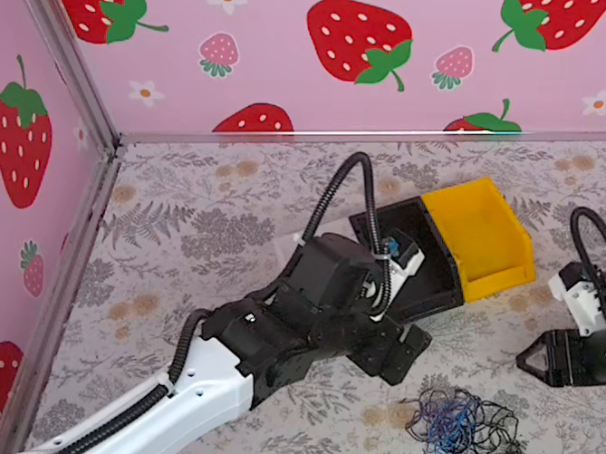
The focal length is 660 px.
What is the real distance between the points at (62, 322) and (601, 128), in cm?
99.5
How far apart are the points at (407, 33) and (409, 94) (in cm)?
13.0
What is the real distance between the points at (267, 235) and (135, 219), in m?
0.229
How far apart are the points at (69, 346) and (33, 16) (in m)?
0.508
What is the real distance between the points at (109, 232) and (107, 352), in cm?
22.4
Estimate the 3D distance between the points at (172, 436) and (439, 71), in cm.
82.8
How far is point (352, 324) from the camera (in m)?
0.671
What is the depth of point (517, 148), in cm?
123.1
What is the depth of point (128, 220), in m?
1.112
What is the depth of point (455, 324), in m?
0.986
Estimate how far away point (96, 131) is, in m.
1.223
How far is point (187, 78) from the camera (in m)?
1.170
